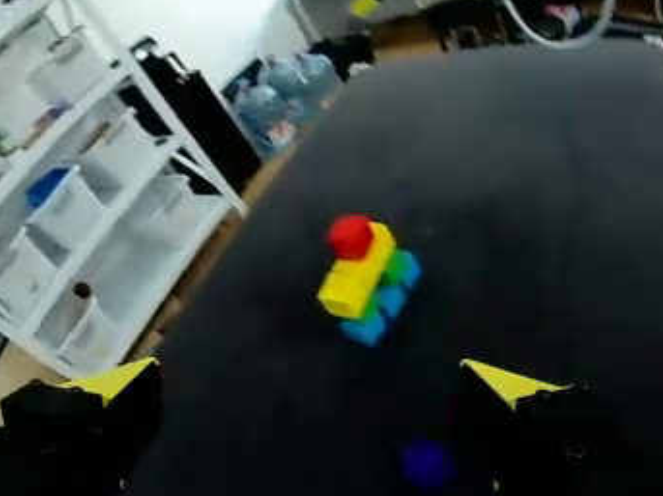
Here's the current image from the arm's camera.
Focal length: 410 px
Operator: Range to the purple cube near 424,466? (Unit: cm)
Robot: Close to 28.4 centimeters.
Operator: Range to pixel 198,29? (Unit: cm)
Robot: Close to 209.6 centimeters.
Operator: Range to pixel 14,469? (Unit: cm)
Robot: Close to 5.0 centimeters.
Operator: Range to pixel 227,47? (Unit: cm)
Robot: Close to 228.4 centimeters.
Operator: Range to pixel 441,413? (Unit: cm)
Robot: Close to 33.6 centimeters.
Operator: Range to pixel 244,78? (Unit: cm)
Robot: Close to 239.0 centimeters.
